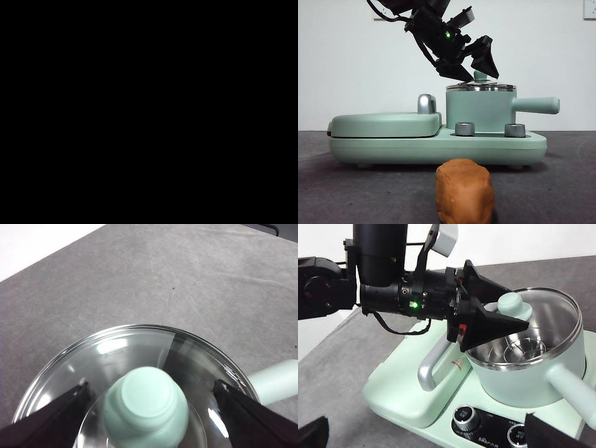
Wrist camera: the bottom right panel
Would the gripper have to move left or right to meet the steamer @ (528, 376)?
right
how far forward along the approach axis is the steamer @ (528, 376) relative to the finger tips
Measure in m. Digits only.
0.206
